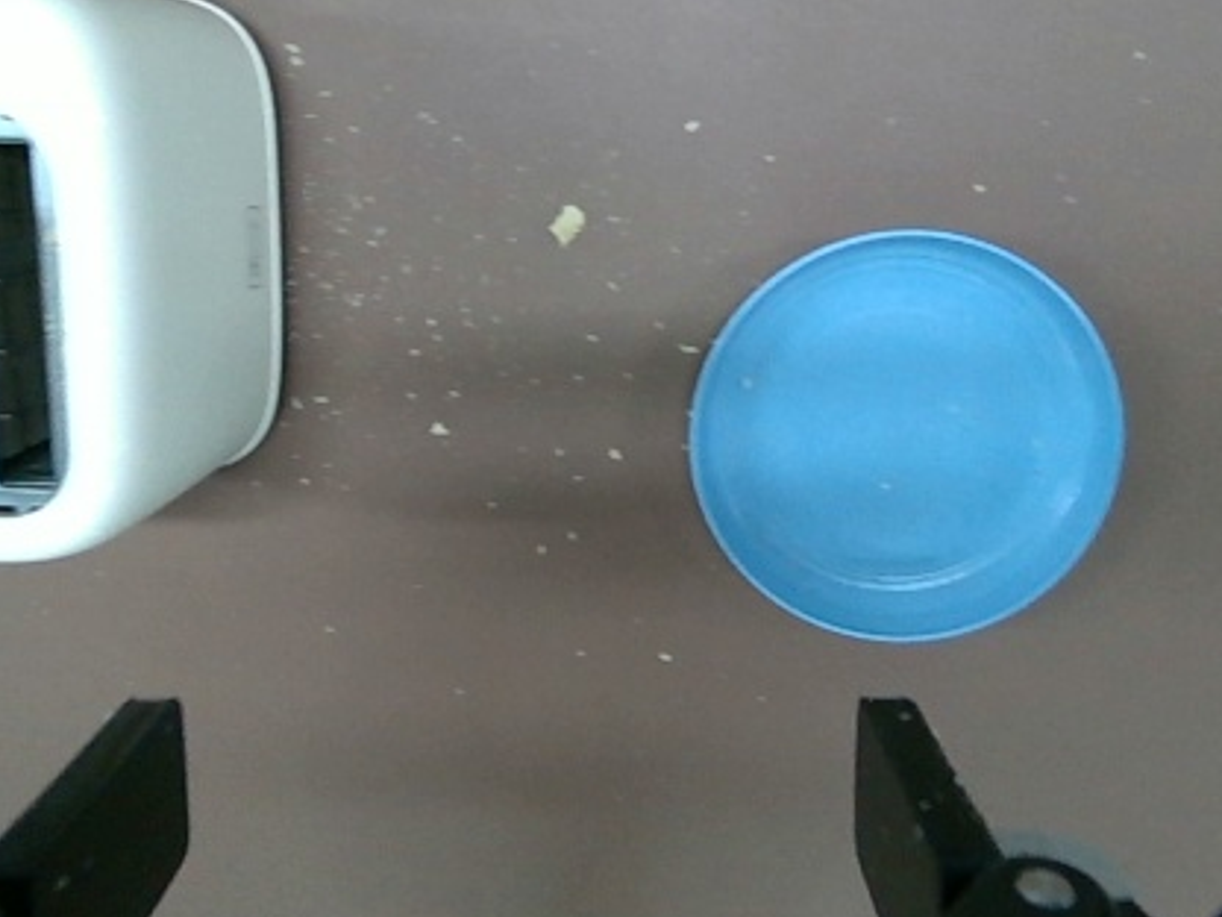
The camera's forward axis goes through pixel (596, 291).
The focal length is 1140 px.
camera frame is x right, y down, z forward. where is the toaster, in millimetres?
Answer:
-181, -62, 397
